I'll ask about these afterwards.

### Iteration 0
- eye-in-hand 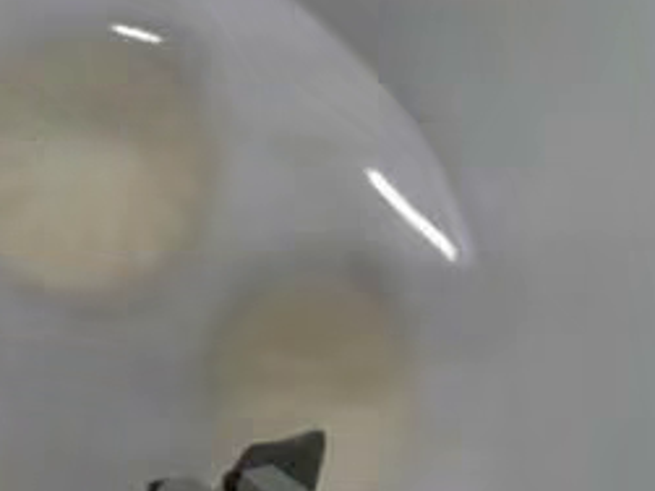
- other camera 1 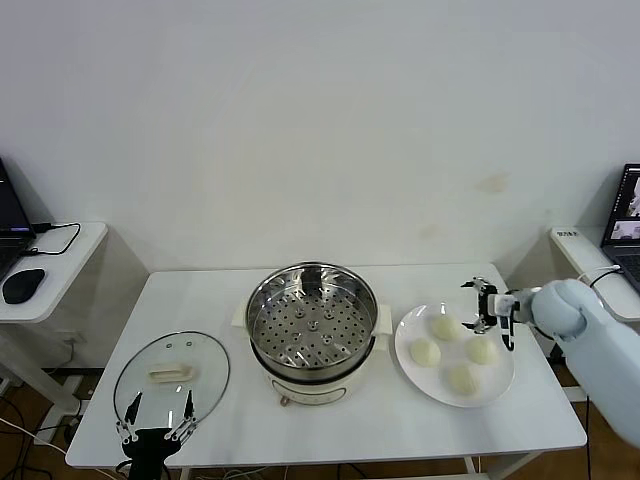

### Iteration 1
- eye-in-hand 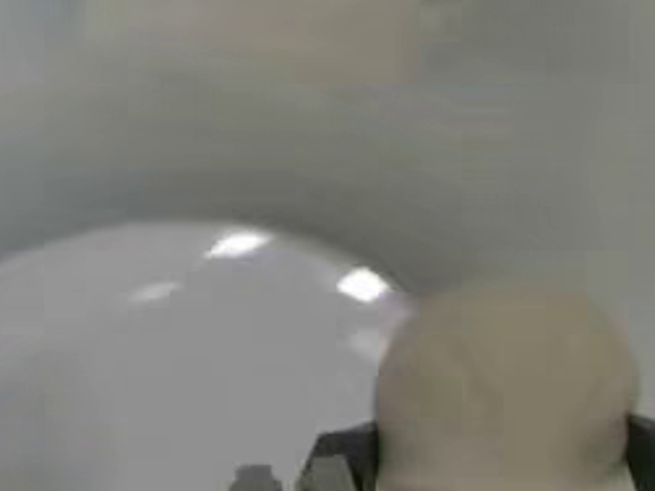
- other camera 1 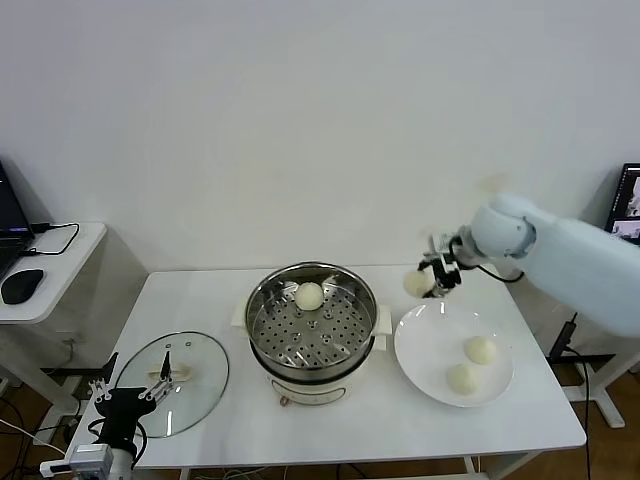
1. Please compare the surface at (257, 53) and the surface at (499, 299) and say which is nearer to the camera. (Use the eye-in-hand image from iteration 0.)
The surface at (257, 53).
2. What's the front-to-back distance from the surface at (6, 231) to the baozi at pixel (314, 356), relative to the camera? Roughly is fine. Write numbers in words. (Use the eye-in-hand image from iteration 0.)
Forty-five millimetres.
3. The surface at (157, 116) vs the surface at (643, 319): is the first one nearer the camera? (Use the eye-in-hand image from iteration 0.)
Yes.
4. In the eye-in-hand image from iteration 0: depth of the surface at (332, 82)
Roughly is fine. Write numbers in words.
Three hundred thirty-eight millimetres.
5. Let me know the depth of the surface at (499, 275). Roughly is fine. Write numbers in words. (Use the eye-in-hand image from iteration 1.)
Four hundred thirty-four millimetres.
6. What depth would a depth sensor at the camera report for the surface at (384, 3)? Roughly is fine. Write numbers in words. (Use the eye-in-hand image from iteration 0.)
Three hundred eighty-six millimetres.
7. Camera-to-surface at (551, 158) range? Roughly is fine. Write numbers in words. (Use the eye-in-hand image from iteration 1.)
Four hundred forty-five millimetres.
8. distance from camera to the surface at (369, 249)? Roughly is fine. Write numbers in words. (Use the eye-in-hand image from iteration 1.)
Four hundred twenty millimetres.
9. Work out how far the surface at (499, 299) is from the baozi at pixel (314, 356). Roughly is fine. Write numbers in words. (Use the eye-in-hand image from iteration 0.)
One hundred three millimetres.
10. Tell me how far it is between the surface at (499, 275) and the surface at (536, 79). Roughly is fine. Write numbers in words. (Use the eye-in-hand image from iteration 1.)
One hundred six millimetres.
